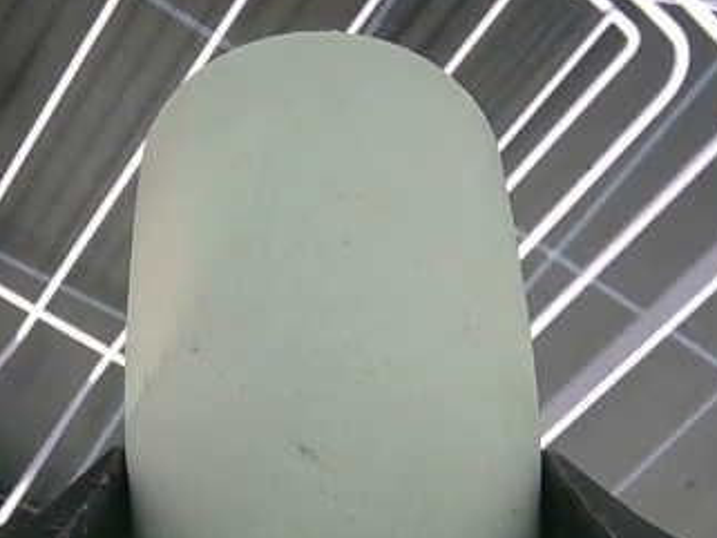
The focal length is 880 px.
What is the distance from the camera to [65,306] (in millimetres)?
331

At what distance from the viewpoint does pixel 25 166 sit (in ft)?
1.01

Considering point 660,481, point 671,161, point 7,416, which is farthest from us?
point 660,481

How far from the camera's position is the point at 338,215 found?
12.6cm

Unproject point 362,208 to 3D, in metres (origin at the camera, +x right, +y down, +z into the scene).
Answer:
(0.001, -0.008, 0.127)

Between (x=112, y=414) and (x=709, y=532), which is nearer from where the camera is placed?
(x=112, y=414)

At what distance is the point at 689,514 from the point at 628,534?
332mm

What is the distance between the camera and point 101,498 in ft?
0.39

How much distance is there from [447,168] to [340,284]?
0.101ft

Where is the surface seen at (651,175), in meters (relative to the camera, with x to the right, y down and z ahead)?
(0.106, -0.033, 0.324)

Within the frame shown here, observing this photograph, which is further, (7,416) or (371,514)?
(7,416)

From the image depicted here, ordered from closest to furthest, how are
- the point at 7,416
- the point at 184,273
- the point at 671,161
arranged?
the point at 184,273 → the point at 671,161 → the point at 7,416

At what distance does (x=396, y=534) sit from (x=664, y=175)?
0.832 ft

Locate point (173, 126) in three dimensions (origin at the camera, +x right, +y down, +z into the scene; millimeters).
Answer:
(-31, -23, 149)

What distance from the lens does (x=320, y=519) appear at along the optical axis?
0.10 metres

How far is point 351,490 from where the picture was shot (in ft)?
0.35

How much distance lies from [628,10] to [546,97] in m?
0.04

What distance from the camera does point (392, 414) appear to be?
4.36 inches

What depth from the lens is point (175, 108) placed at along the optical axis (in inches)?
5.94

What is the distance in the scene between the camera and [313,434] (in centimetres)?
10.8

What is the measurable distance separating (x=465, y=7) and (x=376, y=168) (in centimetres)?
17.8

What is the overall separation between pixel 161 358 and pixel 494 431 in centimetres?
4.8

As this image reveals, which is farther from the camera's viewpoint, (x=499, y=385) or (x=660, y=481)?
(x=660, y=481)
